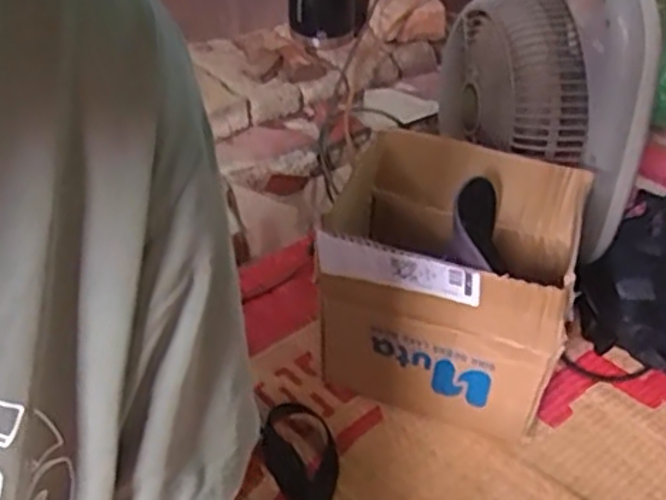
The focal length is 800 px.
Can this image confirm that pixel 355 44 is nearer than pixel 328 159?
No

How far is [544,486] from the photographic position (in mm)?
768

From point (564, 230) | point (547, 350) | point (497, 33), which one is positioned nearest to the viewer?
point (547, 350)

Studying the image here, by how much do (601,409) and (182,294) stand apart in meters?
0.667

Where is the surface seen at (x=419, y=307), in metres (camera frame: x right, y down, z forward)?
(0.079, 0.052, 0.730)

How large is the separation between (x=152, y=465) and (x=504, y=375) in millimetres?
469

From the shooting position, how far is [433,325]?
0.744 meters

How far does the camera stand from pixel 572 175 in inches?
31.61

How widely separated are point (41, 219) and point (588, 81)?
697mm

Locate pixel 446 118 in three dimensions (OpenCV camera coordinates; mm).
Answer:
(151, -174, 1060)

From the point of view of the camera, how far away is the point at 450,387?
0.786 metres

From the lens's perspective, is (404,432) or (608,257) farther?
(608,257)

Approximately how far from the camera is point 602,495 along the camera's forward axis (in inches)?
30.15

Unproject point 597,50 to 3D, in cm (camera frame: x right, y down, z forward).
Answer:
(27.0, -20.4, 81.2)

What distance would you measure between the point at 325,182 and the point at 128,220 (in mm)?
760

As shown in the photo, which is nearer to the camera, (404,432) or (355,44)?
(404,432)

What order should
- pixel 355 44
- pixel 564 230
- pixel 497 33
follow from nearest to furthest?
pixel 564 230, pixel 497 33, pixel 355 44

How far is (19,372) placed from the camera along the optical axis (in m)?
0.273

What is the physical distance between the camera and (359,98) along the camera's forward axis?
1.109 meters

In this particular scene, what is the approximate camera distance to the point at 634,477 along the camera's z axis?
786 mm

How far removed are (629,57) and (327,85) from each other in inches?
17.60

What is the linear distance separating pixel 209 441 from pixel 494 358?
414 mm

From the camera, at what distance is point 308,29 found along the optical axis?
45.84 inches
